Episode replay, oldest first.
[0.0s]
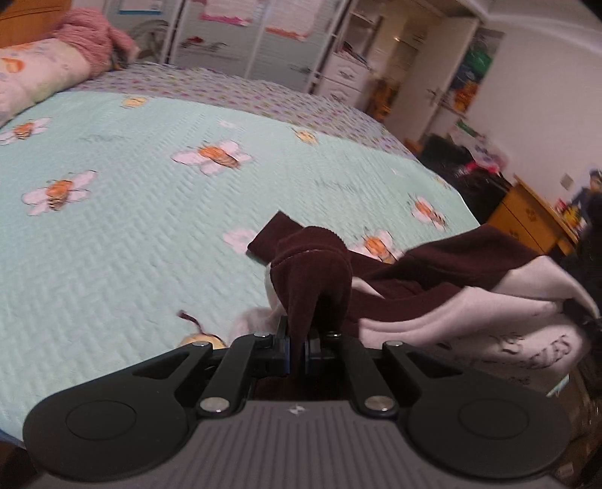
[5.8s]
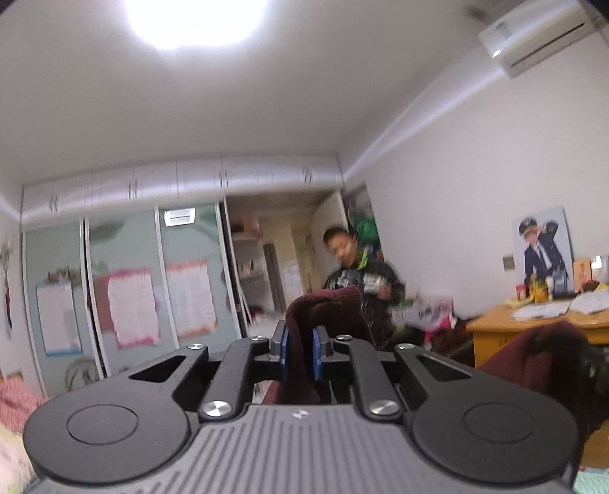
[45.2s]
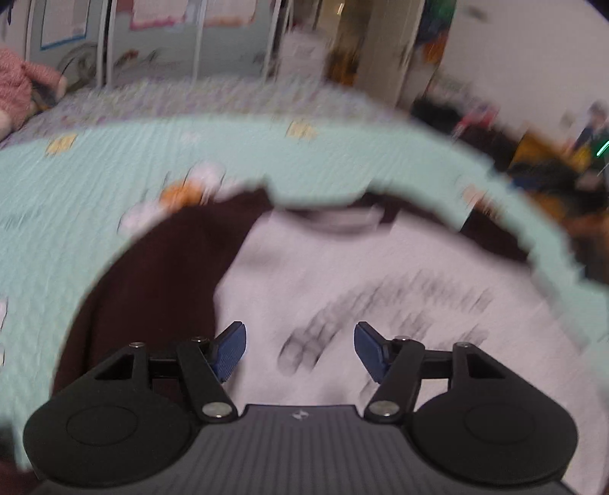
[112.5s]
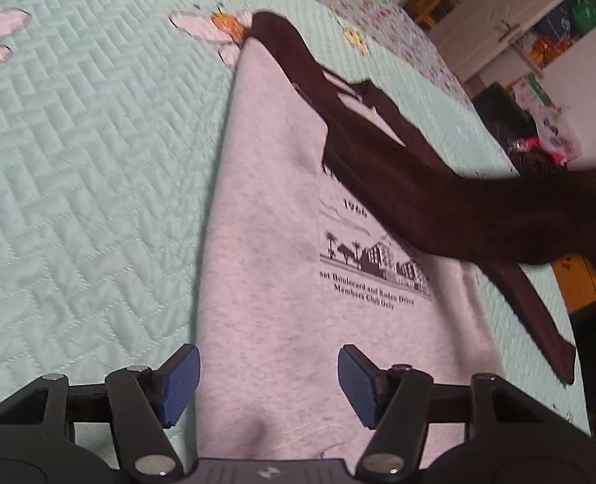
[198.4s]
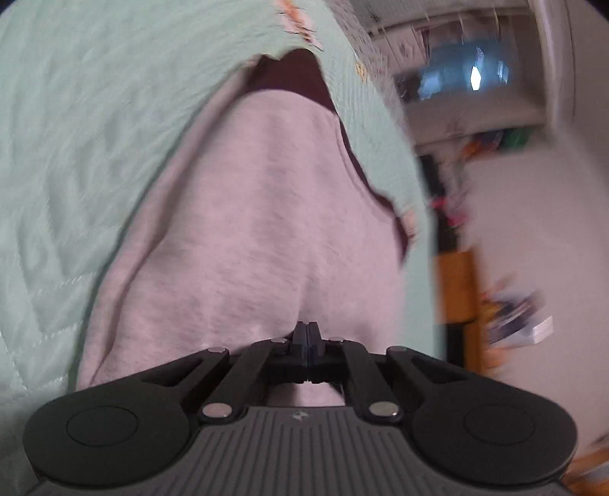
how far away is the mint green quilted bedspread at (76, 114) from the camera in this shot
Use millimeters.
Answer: 92
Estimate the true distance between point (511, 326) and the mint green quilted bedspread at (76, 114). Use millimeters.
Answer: 2054
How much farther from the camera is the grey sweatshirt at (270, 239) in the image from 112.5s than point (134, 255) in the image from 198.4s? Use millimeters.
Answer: 150
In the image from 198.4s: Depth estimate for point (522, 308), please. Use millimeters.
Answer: 1420
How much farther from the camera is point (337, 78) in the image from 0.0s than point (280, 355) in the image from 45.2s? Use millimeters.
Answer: 1852
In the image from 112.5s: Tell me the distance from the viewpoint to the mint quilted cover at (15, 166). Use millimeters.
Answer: 182
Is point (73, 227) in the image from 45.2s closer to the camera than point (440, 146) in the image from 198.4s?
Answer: Yes
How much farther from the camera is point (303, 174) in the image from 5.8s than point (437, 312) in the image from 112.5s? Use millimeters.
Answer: 2420
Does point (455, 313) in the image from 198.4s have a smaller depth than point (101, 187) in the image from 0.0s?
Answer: No
